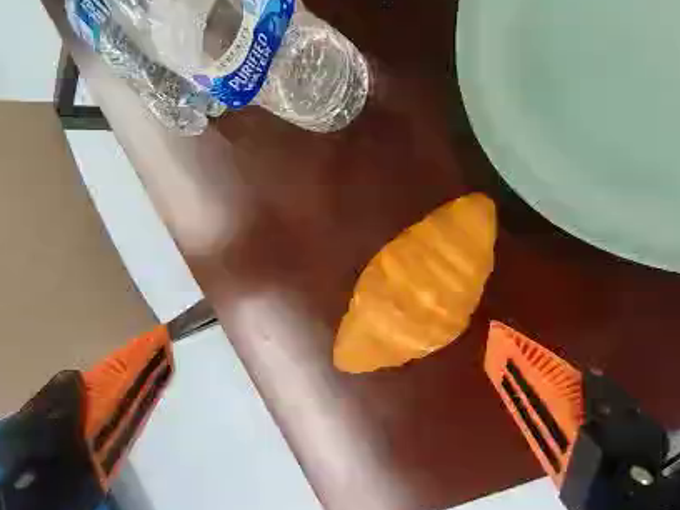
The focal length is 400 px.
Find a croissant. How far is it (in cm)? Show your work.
Location: (415, 300)
Endpoints: (388, 366), (454, 200)
Size in pixels = √((454 - 388)² + (366 - 200)²) = 179 px
Actual size ≈ 10.7 cm
Depth = focal length · actual size / size in pixels = 400 · 10.7 / 179 = 23.9 cm
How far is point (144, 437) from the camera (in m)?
1.569
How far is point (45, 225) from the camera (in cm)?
54.0
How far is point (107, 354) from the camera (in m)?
0.516
